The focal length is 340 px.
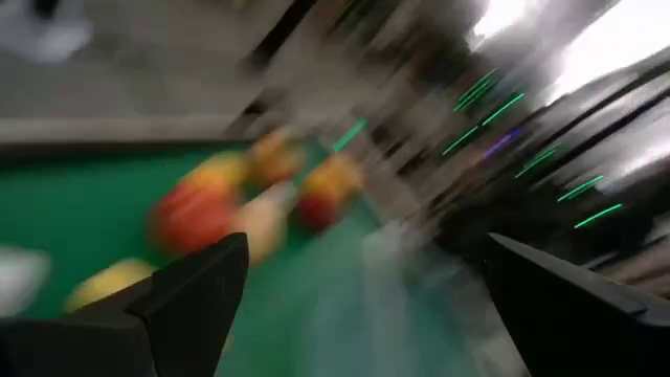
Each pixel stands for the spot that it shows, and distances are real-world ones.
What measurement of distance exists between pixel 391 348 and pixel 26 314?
0.377m

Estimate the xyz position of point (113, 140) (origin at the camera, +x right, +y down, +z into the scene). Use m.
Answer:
(-0.233, -0.053, 0.350)

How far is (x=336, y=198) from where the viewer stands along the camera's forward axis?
49.6cm

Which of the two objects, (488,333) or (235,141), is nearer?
(235,141)

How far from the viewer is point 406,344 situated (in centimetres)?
47.1

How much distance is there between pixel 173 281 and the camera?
0.235ft

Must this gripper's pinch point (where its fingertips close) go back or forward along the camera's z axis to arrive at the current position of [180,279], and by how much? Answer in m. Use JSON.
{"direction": "back", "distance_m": 0.037}

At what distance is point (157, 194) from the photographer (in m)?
0.350

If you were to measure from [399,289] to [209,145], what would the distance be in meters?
0.352

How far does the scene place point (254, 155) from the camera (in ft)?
1.548

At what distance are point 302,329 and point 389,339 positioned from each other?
0.467 ft

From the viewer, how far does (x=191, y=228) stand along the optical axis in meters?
0.326

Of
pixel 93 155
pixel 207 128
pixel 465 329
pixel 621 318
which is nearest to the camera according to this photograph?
pixel 621 318

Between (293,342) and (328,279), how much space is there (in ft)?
0.341

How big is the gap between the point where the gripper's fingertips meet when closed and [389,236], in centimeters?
50.5

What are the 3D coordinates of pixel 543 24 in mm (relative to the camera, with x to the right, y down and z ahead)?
(1625, -1312, 2637)

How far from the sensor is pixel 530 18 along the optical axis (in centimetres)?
266.2

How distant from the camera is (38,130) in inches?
12.11

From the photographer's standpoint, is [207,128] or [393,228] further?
[393,228]

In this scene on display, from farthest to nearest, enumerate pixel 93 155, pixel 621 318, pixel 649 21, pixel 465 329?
pixel 649 21, pixel 465 329, pixel 93 155, pixel 621 318

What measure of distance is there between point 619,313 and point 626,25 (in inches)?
134.24

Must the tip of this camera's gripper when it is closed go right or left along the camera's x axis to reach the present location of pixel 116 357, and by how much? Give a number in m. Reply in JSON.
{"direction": "left", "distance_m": 0.044}

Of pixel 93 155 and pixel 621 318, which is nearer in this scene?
pixel 621 318

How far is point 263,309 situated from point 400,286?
255 mm

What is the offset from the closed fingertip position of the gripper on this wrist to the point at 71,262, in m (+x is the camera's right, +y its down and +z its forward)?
(-0.222, 0.037, 0.158)

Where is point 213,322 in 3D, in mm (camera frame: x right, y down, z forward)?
(-30, 32, 82)

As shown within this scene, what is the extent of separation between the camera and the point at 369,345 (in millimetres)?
426
